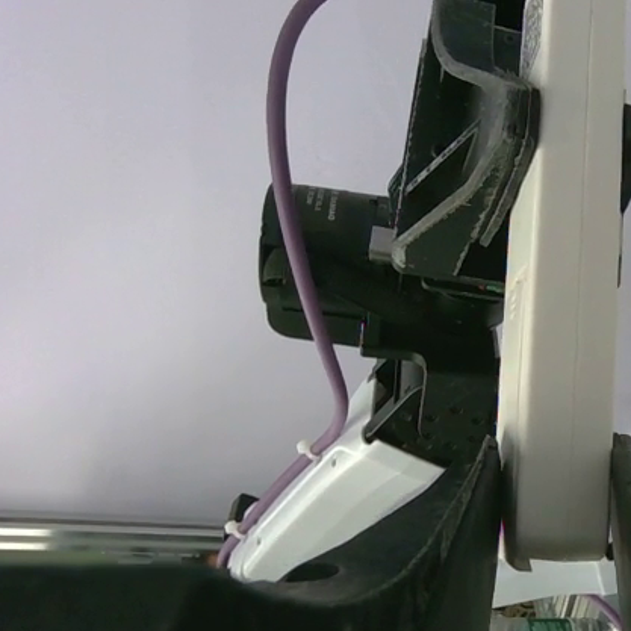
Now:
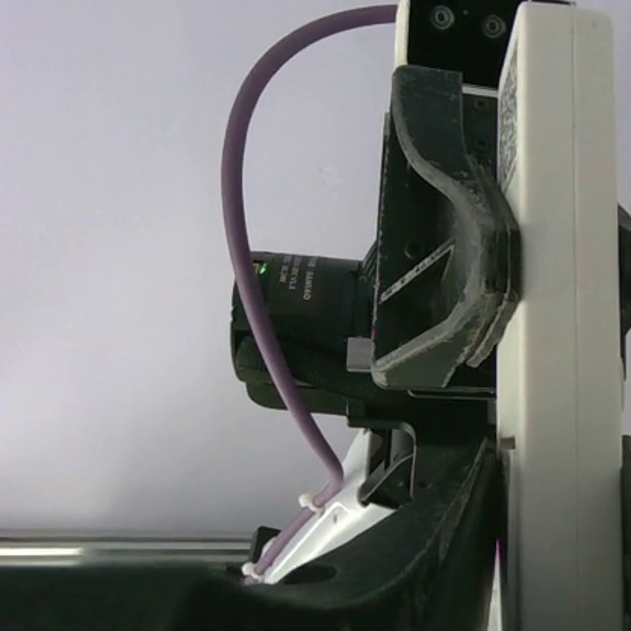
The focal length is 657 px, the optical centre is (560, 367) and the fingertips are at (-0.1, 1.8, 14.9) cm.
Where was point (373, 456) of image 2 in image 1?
[378, 401]
